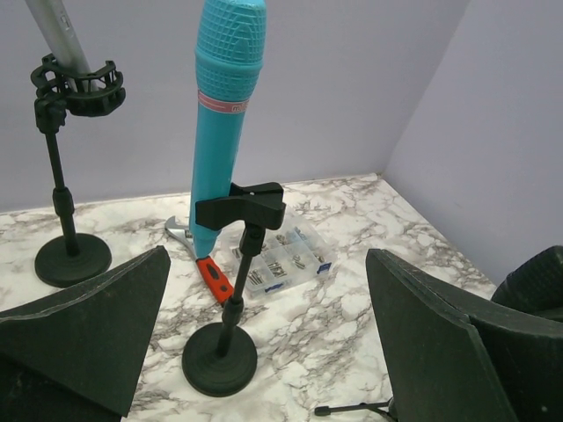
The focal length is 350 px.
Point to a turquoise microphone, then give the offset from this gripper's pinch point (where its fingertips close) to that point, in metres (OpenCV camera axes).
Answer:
(224,114), offset (-0.036, -0.091, 0.097)

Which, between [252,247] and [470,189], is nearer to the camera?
[252,247]

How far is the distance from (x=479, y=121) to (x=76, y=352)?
3.102 ft

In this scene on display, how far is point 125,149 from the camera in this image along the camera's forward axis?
65.2 cm

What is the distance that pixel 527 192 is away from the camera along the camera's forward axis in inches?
29.91

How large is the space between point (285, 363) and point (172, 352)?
170 mm

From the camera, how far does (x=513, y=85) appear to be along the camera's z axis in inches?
29.68

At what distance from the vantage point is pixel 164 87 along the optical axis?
0.611 meters

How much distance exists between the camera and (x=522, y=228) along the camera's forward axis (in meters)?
0.778

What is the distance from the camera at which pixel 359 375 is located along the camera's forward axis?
547mm

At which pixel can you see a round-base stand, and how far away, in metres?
(218, 360), 0.492 metres

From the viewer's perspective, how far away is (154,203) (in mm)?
727

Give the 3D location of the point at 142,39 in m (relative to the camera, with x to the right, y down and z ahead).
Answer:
(-0.226, -0.281, 0.544)

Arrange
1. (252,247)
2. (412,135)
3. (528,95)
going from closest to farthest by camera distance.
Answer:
1. (252,247)
2. (528,95)
3. (412,135)

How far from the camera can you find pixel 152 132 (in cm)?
65.6

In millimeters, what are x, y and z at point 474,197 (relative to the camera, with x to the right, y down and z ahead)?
(481, -45, 863)

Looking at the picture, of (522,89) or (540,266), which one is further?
(522,89)

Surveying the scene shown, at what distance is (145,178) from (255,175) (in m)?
0.259

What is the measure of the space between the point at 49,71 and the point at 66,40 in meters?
0.056
